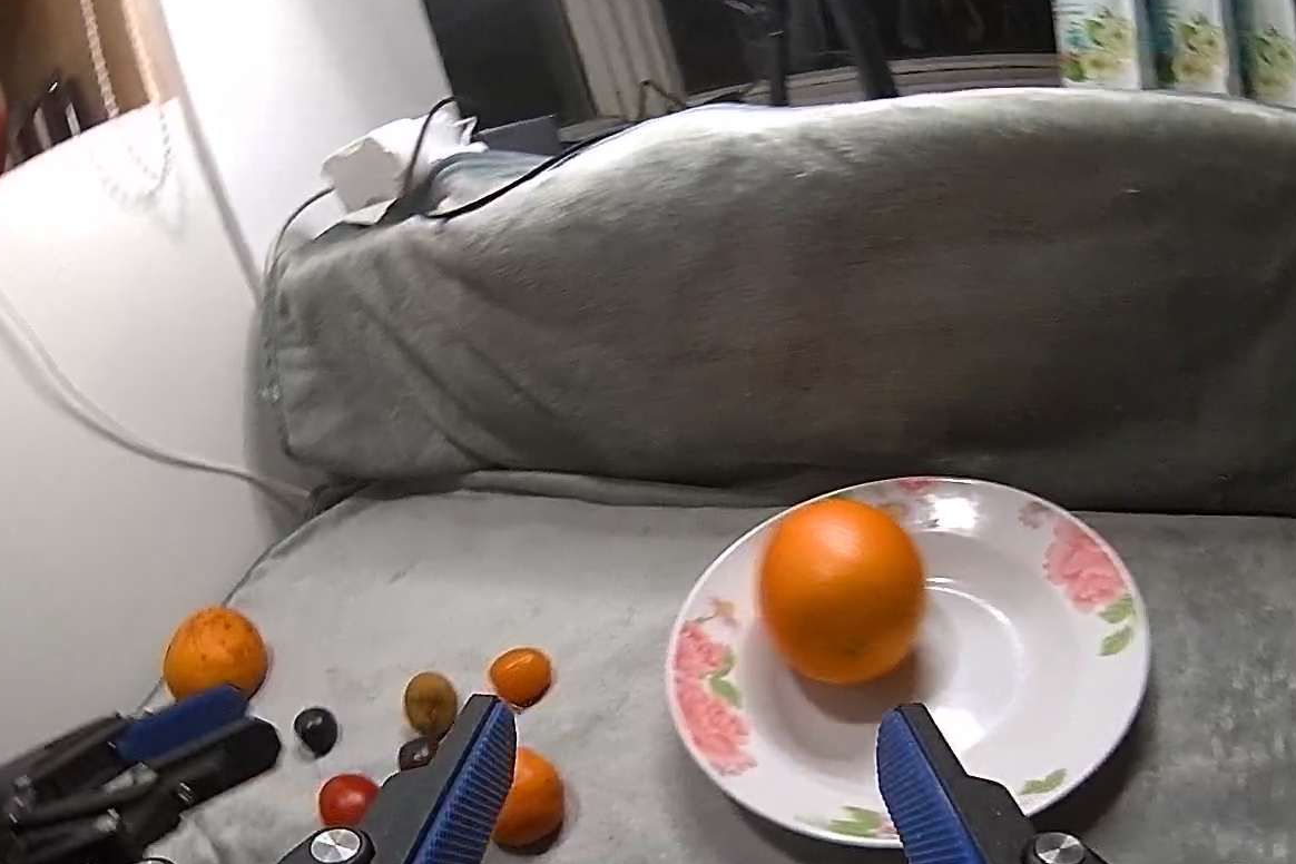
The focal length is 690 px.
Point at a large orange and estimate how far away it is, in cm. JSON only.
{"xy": [840, 588], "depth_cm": 22.1}
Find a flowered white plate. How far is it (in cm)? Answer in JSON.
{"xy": [1077, 680], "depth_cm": 21.0}
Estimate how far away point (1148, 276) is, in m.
0.220
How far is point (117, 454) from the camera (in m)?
0.367
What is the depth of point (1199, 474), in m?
0.258
